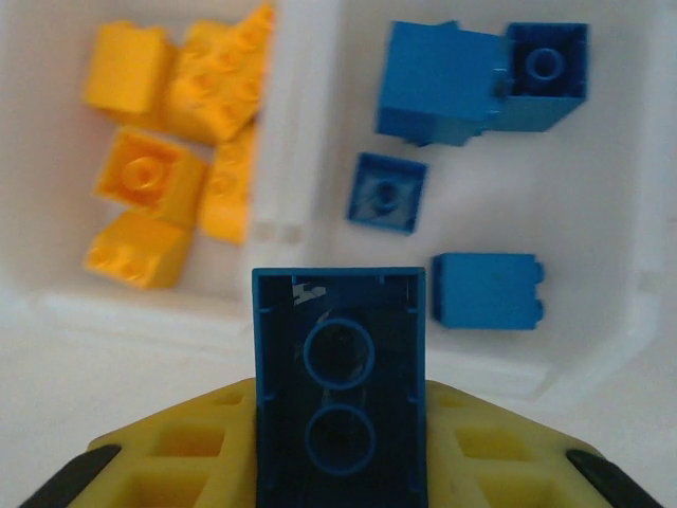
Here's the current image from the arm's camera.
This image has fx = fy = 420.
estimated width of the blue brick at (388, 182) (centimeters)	3.2
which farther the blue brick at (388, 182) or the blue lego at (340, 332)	blue brick
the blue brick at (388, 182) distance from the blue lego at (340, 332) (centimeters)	12.1
